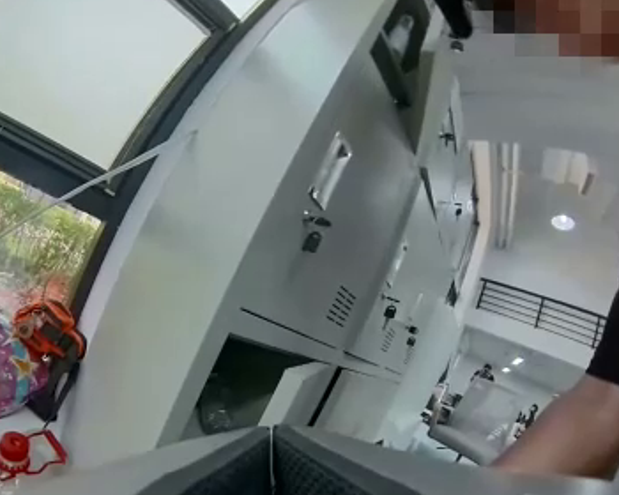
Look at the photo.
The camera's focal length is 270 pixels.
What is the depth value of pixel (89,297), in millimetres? About 653 mm
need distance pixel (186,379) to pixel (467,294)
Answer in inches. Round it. About 257 in
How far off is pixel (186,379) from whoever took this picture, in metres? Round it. About 0.25 m
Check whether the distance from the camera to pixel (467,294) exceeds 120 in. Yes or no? Yes
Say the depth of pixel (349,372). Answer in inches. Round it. About 21 in
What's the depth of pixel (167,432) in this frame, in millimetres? About 231 mm
